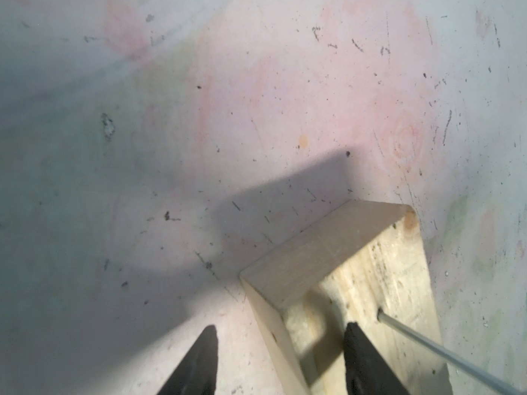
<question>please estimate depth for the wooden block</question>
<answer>around 3.7 inches</answer>
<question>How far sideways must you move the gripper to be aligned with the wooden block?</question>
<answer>right: 1.1 inches</answer>
